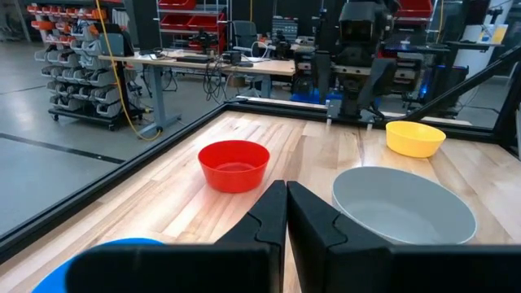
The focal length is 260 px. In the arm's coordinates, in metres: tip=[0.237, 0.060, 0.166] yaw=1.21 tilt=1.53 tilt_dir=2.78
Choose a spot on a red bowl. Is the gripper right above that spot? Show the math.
Red bowl: pixel (234, 159)
Going straight down, the gripper lands: below the image
Gap right in the image ~ -0.056 m
Gap up in the image ~ 0.350 m
Image right, in the arm's axes = (cos(yaw), sin(yaw)) = (cos(1.21), sin(1.21)) = (0.353, 0.936)
Image up, in the arm's axes = (-sin(yaw), cos(yaw)) = (-0.936, 0.353)
Move = gap right * image right + gap up * image up = -0.056 * (0.353, 0.936) + 0.350 * (-0.936, 0.353) = (-0.347, 0.071) m
Goal = tip + move = (0.237, 0.060) + (-0.347, 0.071) = (-0.110, 0.131) m
Length of the move = sqrt((-0.347)**2 + 0.071**2) = 0.354 m
Lined up (within 0.02 m)? 0.354 >= 0.02, so no
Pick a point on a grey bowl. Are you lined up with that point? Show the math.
Grey bowl: pixel (405, 207)
Going straight down, the gripper lands: below the image
Gap right in the image ~ 0.201 m
Gap up in the image ~ 0.221 m
Image right, in the arm's axes = (cos(yaw), sin(yaw)) = (cos(1.21), sin(1.21)) = (0.353, 0.936)
Image up, in the arm's axes = (-sin(yaw), cos(yaw)) = (-0.936, 0.353)
Move = gap right * image right + gap up * image up = 0.201 * (0.353, 0.936) + 0.221 * (-0.936, 0.353) = (-0.136, 0.266) m
Goal = tip + move = (0.237, 0.060) + (-0.136, 0.266) = (0.101, 0.326) m
Length of the move = sqrt((-0.136)**2 + 0.266**2) = 0.299 m
Lined up (within 0.02 m)? 0.299 >= 0.02, so no
